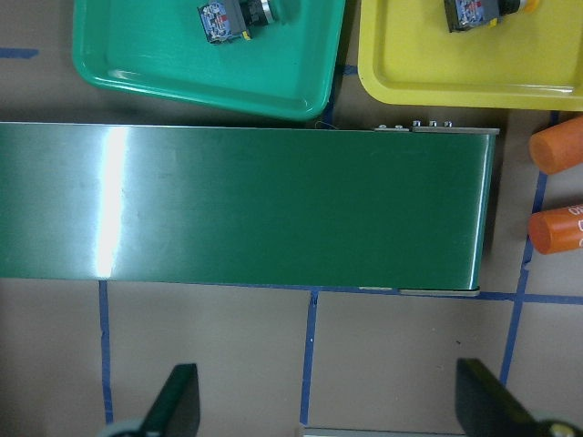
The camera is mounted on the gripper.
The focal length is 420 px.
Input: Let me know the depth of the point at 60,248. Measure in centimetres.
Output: 40.4 centimetres
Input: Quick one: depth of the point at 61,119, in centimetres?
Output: 44.8 centimetres
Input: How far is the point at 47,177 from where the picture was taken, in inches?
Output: 15.3 inches
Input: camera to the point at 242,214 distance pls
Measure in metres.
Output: 0.397 metres
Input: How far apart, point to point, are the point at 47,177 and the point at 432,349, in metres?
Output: 0.453 metres
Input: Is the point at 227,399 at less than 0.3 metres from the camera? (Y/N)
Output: N
